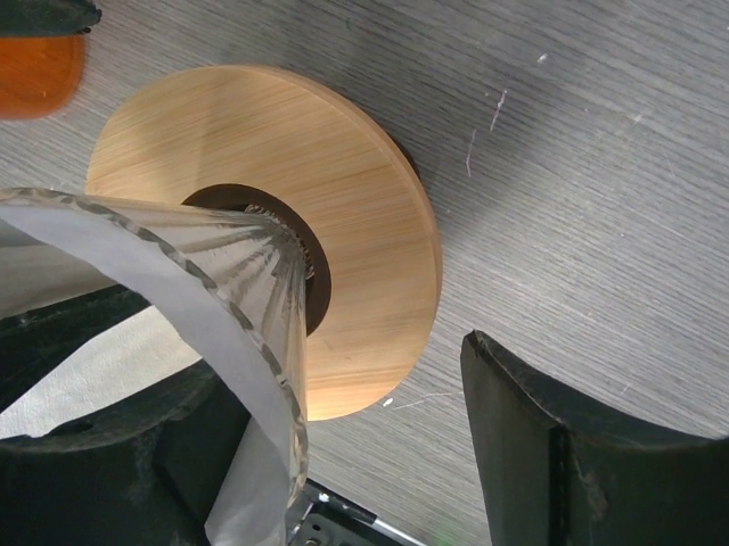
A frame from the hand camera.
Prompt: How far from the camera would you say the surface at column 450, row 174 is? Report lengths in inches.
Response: 8.6

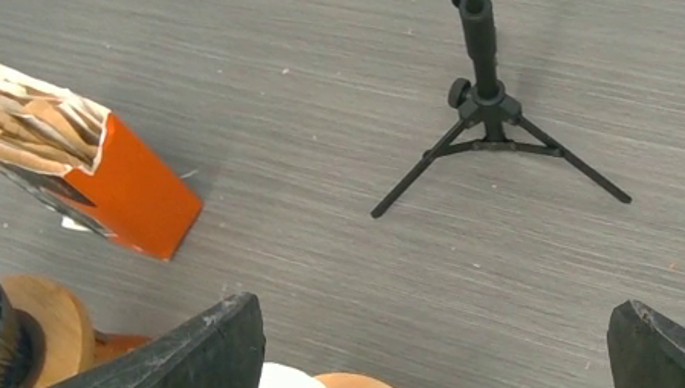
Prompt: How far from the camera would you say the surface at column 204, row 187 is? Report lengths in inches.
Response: 22.2

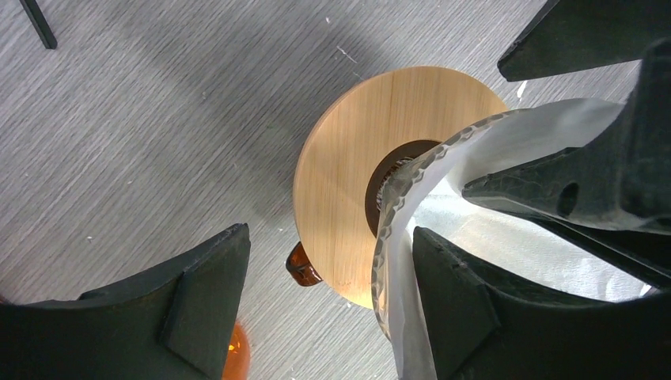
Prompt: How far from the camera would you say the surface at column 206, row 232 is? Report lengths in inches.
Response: 9.3

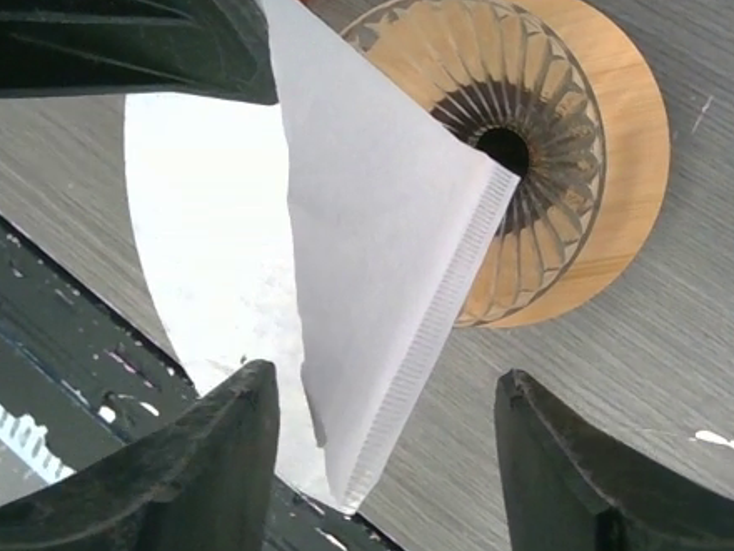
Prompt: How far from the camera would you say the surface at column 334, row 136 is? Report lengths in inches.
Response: 6.6

